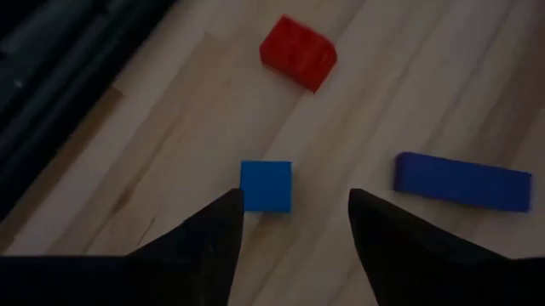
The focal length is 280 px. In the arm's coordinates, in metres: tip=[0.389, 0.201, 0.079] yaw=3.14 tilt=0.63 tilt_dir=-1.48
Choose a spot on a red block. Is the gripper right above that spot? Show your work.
Red block: at (298, 51)
Going straight down, the gripper lands at: (298, 214)
Offset right in the image ≈ 0.003 m
Offset up in the image ≈ 0.105 m
Image right, in the arm's axes = (cos(yaw), sin(yaw)) = (cos(3.14), sin(3.14)) = (-1.000, 0.002)
Image up, in the arm's axes = (-sin(yaw), cos(yaw)) = (-0.002, -1.000)
Move = offset right × image right + offset up × image up = 0.003 × (-1.000, 0.002) + 0.105 × (-0.002, -1.000) = (-0.003, -0.105) m
Target = tip + move = (0.389, 0.201) + (-0.003, -0.105) = (0.386, 0.096) m
Length of the move = √((-0.003)² + (-0.105)²) = 0.105 m
Lined up (within 0.02 m)? 0.105 ≥ 0.02, so no
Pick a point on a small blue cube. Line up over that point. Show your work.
Small blue cube: at (266, 185)
Going straight down, the gripper lands at: (298, 214)
Offset right in the image ≈ -0.018 m
Offset up in the image ≈ 0.014 m
Image right, in the arm's axes = (cos(yaw), sin(yaw)) = (cos(3.14), sin(3.14)) = (-1.000, 0.002)
Image up, in the arm's axes = (-sin(yaw), cos(yaw)) = (-0.002, -1.000)
Move = offset right × image right + offset up × image up = -0.018 × (-1.000, 0.002) + 0.014 × (-0.002, -1.000) = (0.018, -0.014) m
Target = tip + move = (0.389, 0.201) + (0.018, -0.014) = (0.407, 0.187) m
Length of the move = √(0.018² + (-0.014)²) = 0.023 m
Lined up to begin with (within 0.02 m)? 0.023 ≥ 0.02, so no
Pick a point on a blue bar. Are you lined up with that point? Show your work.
Blue bar: at (462, 181)
Going straight down, the gripper lands at: (298, 214)
Offset right in the image ≈ 0.097 m
Offset up in the image ≈ 0.017 m
Image right, in the arm's axes = (cos(yaw), sin(yaw)) = (cos(3.14), sin(3.14)) = (-1.000, 0.002)
Image up, in the arm's axes = (-sin(yaw), cos(yaw)) = (-0.002, -1.000)
Move = offset right × image right + offset up × image up = 0.097 × (-1.000, 0.002) + 0.017 × (-0.002, -1.000) = (-0.097, -0.017) m
Target = tip + move = (0.389, 0.201) + (-0.097, -0.017) = (0.292, 0.184) m
Length of the move = √((-0.097)² + (-0.017)²) = 0.098 m
Lined up (within 0.02 m)? 0.098 ≥ 0.02, so no
